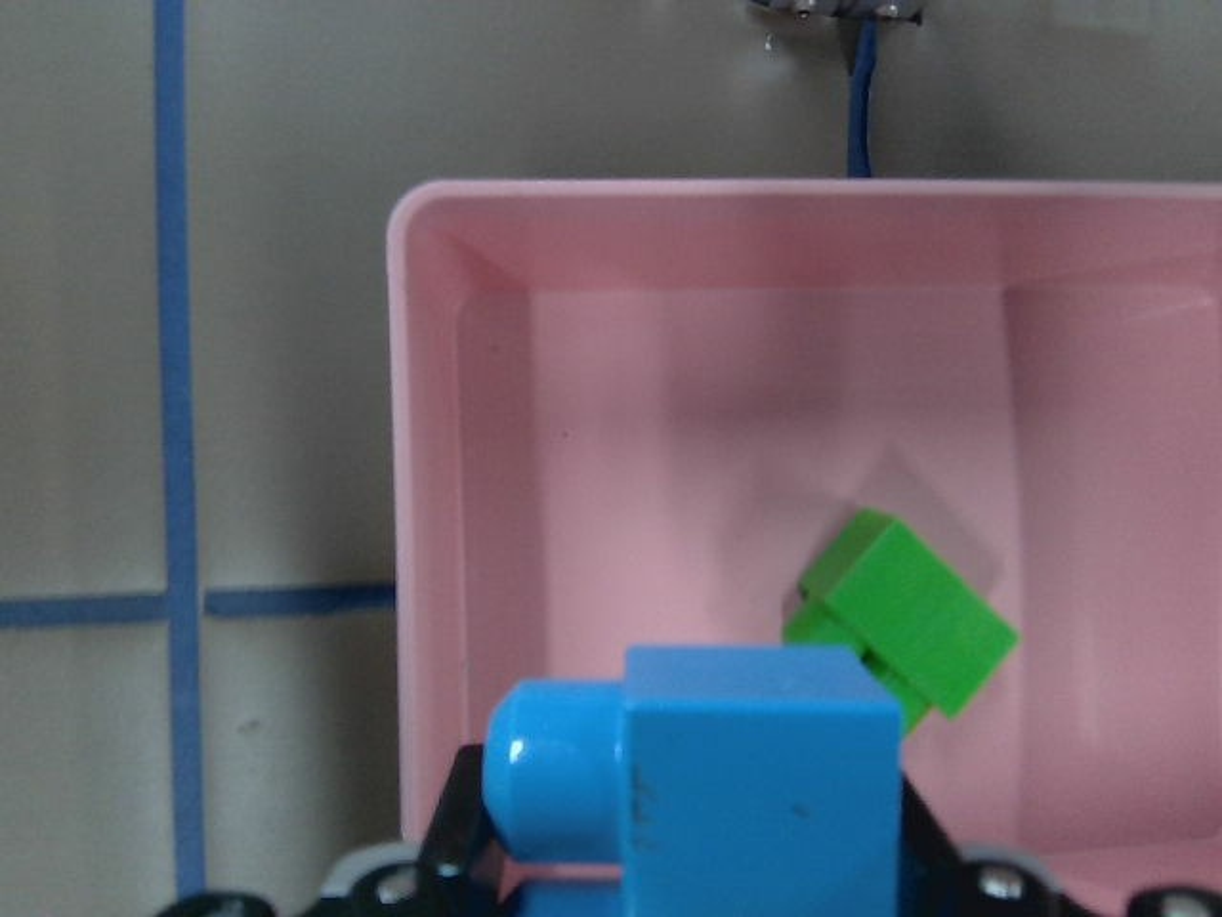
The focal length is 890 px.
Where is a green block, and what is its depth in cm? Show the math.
Location: (881, 597)
Edges: (817, 558), (972, 694)
Apparent size = sqrt((972 - 817)**2 + (694 - 558)**2) = 206 px
Real size ~ 6.8 cm
Distance from the camera = focal length * real size / apparent size = 890 * 6.8 / 206 = 29.4 cm
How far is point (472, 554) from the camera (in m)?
0.32
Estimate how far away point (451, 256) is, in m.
0.26
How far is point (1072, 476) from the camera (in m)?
0.34
